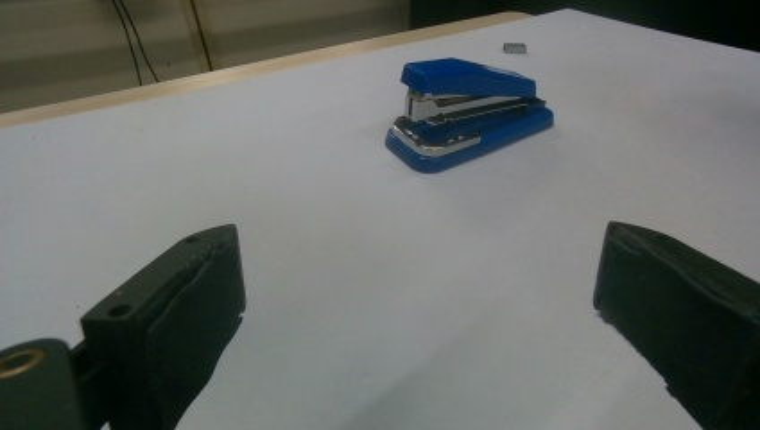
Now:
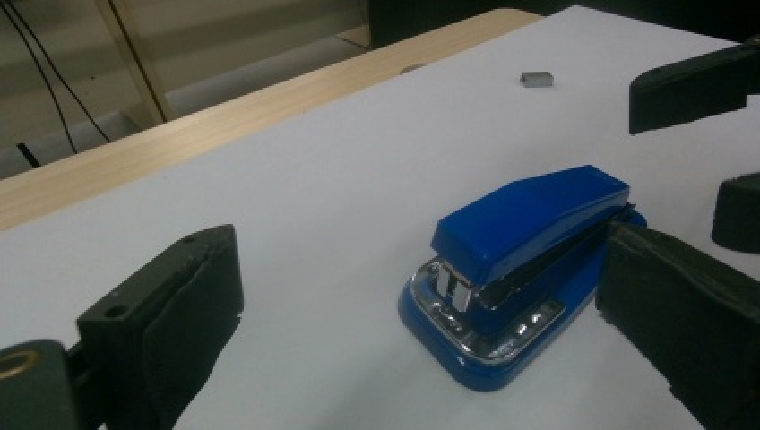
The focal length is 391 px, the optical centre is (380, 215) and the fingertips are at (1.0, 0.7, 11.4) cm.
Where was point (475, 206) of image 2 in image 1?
[427, 61]
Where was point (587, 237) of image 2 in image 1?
[505, 107]
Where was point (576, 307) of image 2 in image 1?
[490, 143]
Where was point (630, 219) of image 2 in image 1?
[541, 112]
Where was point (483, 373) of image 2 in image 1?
[424, 159]
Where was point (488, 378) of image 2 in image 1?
[427, 163]
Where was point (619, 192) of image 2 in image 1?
[525, 81]
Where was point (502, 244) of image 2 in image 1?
[437, 72]
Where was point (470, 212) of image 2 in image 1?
[423, 62]
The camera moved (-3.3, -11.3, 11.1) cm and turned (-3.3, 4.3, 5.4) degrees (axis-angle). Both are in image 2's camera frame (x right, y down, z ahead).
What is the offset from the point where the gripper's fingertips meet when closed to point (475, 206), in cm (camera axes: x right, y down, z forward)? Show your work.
Same point in image 1: (427, 61)
Lens distortion: small
With the camera's turn undone = (427, 61) rotated by (3.3, -4.3, -5.4) degrees = (382, 33)
Disparity in y = 33 - 206 = -173 px
Pixels from centre = 33 - 215 = -182 px
Depth = (focal length * move down - pixels from centre * move ahead) / disparity = (391 * (-11.3) - (-182) * 11.1) / (-173) = (-4418.3 - (-2020.2)) / (-173) = -2398.1 / (-173) = 13.9 cm
Right of the camera = (x - centre x) * depth / focal length = (475 - 380) * 13.9 / 391 = 3.4 cm
Down from the camera = (y - centre y) * depth / focal length = (206 - 215) * 13.9 / 391 = -0.3 cm
From the fingertips = (right, down, depth) - fingertips = (3.4, -0.3, 13.9) - (1.0, 0.7, 11.4) = (2.4, -1.0, 2.5) cm
If I closed now, would that point be between the fingertips? no
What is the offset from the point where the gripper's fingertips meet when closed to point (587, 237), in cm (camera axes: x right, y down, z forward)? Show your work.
Same point in image 1: (505, 107)
Lens distortion: small
With the camera's turn undone = (505, 107) rotated by (3.3, -4.3, -5.4) degrees = (464, 75)
Disparity in y = 75 - 237 = -162 px
Pixels from centre = 75 - 215 = -140 px
Depth = (focal length * move down - pixels from centre * move ahead) / disparity = (391 * (-11.3) - (-140) * 11.1) / (-162) = (-4418.3 - (-1554)) / (-162) = -2864.3 / (-162) = 17.7 cm
Right of the camera = (x - centre x) * depth / focal length = (587 - 380) * 17.7 / 391 = 9.4 cm
Down from the camera = (y - centre y) * depth / focal length = (237 - 215) * 17.7 / 391 = 1.0 cm
From the fingertips = (right, down, depth) - fingertips = (9.4, 1.0, 17.7) - (1.0, 0.7, 11.4) = (8.4, 0.3, 6.3) cm
If I closed now, would that point be between the fingertips? no
